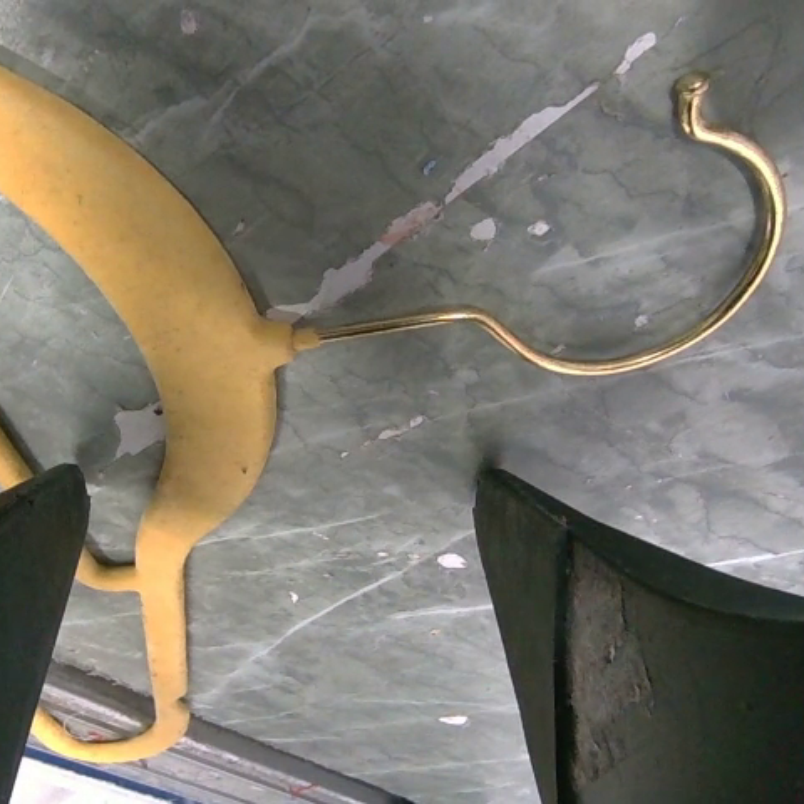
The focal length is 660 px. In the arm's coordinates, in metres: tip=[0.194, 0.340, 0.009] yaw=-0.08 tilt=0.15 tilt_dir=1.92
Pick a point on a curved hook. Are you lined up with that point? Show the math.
Curved hook: pixel (692, 87)
Where the gripper would land: (292, 468)
Gap right in the picture: about 0.057 m
Gap up in the picture: about 0.084 m
Picture right, in the arm's axes = (cos(yaw), sin(yaw)) = (cos(-0.08), sin(-0.08)) = (0.997, -0.080)
Picture up, in the arm's axes = (-sin(yaw), cos(yaw)) = (0.080, 0.997)
Move = gap right * picture right + gap up * picture up = 0.057 * (0.997, -0.080) + 0.084 * (0.080, 0.997) = (0.064, 0.079) m
Goal = tip + move = (0.194, 0.340) + (0.064, 0.079) = (0.258, 0.419) m
Distance to move = sqrt(0.064^2 + 0.079^2) = 0.102 m
Lined up (within 0.02 m)? 0.102 >= 0.02, so no
